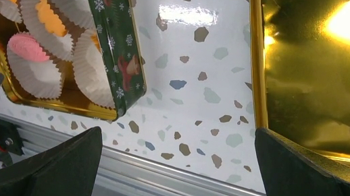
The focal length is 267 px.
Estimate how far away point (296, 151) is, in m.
0.103
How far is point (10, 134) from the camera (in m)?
0.461
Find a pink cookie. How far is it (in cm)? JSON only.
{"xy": [27, 47], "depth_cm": 29.9}
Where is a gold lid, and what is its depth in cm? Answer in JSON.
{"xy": [324, 57], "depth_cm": 20.6}
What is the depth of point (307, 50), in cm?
20.7
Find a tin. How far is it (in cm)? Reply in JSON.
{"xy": [110, 24], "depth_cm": 22.9}
